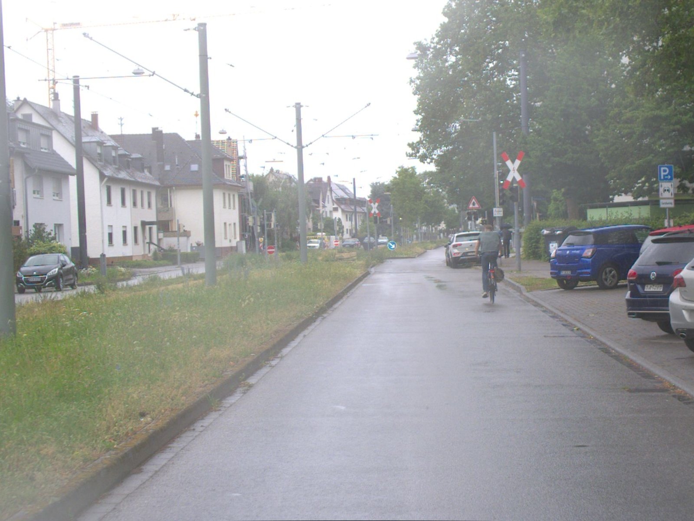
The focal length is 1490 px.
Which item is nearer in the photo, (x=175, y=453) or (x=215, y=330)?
(x=175, y=453)

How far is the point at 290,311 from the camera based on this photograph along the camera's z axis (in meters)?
25.1

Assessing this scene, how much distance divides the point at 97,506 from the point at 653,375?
9.23 m

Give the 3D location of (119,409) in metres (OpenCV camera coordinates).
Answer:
(-1.76, 1.14, 11.46)

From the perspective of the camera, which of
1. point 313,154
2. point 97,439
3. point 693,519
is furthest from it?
point 313,154

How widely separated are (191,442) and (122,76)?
28.1 metres

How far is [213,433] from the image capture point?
1193cm

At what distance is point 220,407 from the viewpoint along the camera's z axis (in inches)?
532

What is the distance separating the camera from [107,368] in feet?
46.8

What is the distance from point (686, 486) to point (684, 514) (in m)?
0.94

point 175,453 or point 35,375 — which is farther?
point 35,375

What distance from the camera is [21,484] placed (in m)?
8.40

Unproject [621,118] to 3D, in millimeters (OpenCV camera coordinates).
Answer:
(11715, -6011, 63400)

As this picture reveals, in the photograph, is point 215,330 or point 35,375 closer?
point 35,375

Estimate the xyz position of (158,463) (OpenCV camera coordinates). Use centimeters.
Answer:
(-130, 139, 1027)

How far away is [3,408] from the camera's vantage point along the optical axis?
11382 mm

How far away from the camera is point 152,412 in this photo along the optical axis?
11849 millimetres

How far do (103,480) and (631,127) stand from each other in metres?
50.4

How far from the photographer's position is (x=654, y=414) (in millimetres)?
13040

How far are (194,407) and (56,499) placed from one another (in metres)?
4.29

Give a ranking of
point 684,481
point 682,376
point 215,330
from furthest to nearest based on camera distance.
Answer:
point 215,330 → point 682,376 → point 684,481

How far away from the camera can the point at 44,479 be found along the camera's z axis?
28.2ft

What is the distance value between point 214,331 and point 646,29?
1537 cm
